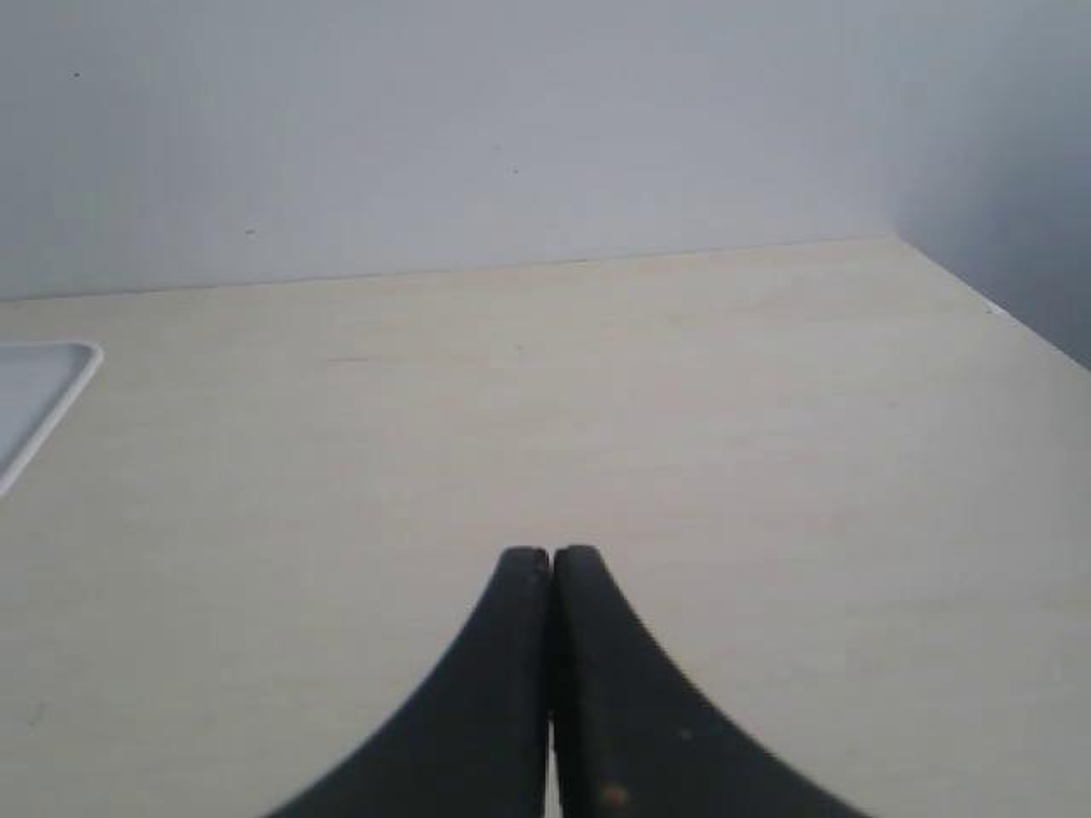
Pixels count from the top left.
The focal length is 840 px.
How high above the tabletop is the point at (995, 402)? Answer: 0.0 centimeters
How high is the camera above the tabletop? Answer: 27.5 centimeters
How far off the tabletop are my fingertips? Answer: 18.4 centimeters
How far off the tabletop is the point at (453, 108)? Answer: 12.7 centimeters
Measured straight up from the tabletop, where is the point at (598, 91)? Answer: 13.4 centimeters
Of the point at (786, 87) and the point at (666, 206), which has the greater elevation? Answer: The point at (786, 87)
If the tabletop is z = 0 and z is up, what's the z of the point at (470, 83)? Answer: 14.4 centimeters
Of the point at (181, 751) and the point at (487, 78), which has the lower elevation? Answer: The point at (181, 751)
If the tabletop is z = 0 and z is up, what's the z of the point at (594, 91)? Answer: 13.4 centimeters
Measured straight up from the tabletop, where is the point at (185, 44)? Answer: 17.7 centimeters
